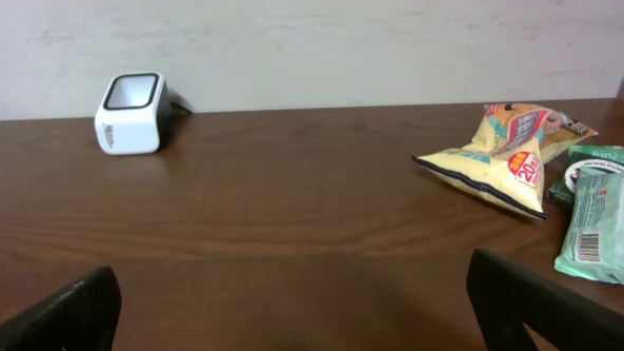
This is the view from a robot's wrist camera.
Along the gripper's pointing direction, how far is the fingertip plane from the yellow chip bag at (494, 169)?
24 cm

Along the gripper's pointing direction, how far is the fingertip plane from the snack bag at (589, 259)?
15 cm

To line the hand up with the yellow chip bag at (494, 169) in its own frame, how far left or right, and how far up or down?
right by 21 cm; down by 7 cm

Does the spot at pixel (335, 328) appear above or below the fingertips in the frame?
below

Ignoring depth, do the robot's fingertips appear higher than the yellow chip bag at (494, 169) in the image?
no

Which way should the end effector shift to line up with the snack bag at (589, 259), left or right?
right

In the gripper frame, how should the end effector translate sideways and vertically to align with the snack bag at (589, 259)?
right by 25 cm; down by 11 cm

